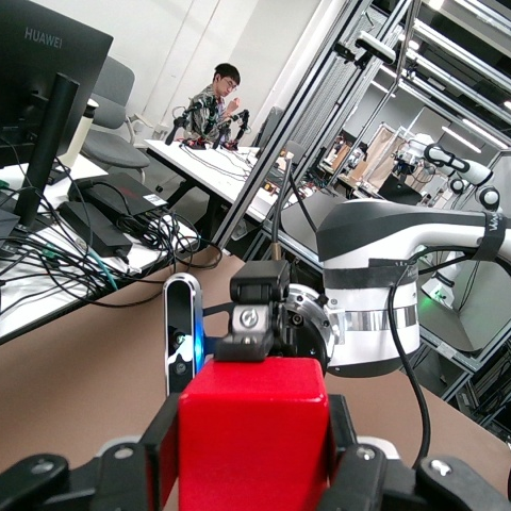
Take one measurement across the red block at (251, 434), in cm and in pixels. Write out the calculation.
Physical size ≈ 4.8 cm
Edges: (180, 434), (327, 434)
Size in pixels = 327 - 180 = 147 px
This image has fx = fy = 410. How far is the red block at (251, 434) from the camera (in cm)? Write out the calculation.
Distance from the camera = focal length · physical size / size in pixels = 410 · 4.8 / 147 = 13.4 cm
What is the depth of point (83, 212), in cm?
101.0
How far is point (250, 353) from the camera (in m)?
0.17
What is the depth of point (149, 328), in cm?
84.0
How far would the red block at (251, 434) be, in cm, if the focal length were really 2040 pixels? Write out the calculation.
Distance from the camera = focal length · physical size / size in pixels = 2040 · 4.8 / 147 = 66.6 cm
